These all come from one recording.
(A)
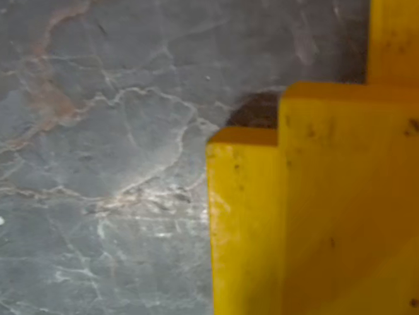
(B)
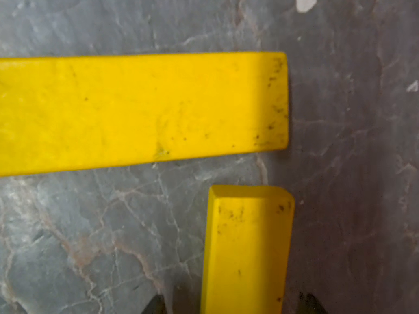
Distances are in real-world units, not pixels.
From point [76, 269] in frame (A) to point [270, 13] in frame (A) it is 8.8 cm.
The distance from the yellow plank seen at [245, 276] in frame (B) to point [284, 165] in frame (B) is 4.5 cm.
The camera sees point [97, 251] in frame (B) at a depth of 10.3 cm.
